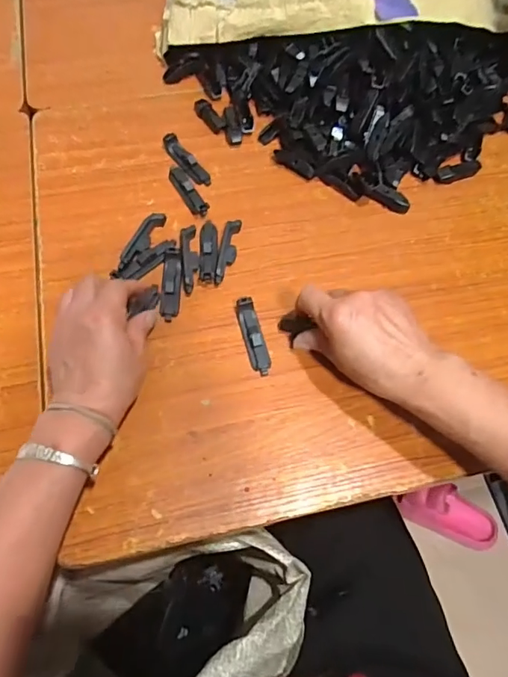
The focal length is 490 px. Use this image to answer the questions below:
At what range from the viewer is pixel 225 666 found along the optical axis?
415mm

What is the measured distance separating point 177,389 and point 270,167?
276mm

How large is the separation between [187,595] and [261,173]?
52.4 cm

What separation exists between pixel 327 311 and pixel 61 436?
0.724 feet

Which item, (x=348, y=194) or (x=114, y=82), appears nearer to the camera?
(x=348, y=194)

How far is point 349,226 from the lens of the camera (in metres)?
0.517

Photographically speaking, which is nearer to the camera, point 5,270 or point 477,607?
point 5,270

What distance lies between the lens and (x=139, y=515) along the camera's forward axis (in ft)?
1.288

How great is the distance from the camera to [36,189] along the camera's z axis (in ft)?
1.708

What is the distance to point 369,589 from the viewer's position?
18.11 inches

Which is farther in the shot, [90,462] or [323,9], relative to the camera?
[323,9]

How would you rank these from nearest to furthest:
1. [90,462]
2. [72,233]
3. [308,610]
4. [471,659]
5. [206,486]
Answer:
1. [90,462]
2. [206,486]
3. [308,610]
4. [72,233]
5. [471,659]

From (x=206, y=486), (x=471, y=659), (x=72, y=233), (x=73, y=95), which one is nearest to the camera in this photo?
(x=206, y=486)

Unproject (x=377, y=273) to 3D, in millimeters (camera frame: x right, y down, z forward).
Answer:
(126, -67, 495)

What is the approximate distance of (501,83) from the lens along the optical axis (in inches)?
23.92

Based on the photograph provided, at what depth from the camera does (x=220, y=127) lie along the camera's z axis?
56.0 cm

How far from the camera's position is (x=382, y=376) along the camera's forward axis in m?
0.373

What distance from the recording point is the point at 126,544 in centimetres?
38.3

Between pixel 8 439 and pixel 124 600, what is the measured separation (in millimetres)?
264

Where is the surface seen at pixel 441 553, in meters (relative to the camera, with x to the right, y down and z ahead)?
(0.393, 0.449, 1.016)

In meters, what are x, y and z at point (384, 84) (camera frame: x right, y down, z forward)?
(0.146, -0.285, 0.545)

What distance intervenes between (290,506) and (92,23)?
648 mm

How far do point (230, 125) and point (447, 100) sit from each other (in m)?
0.248
